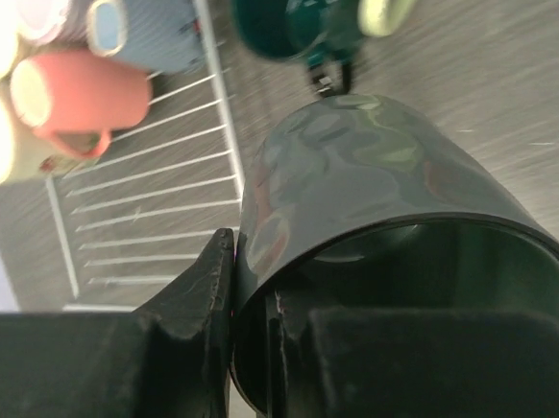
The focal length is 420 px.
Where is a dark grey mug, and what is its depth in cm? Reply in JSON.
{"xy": [379, 216], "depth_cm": 9.0}
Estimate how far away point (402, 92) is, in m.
0.33
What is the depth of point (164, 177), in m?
0.50
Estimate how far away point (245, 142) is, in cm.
42.1
